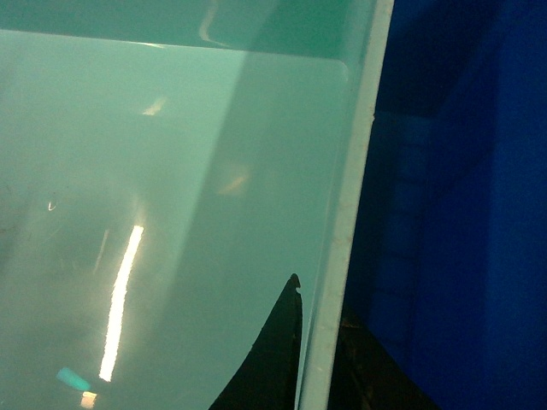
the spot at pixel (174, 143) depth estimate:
17.8 centimetres.
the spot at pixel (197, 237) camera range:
16.4 centimetres.
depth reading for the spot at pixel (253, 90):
18.1 centimetres.
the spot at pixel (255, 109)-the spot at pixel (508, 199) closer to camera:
The spot at pixel (508, 199).
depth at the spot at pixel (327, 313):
7.5 centimetres.
